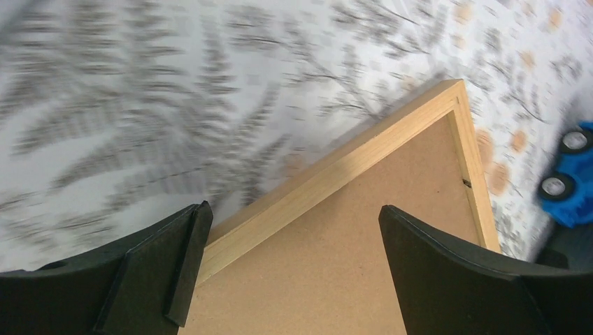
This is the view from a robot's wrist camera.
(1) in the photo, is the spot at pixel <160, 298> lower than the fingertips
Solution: yes
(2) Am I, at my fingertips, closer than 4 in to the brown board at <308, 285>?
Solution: yes
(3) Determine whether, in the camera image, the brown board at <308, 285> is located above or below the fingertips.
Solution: below
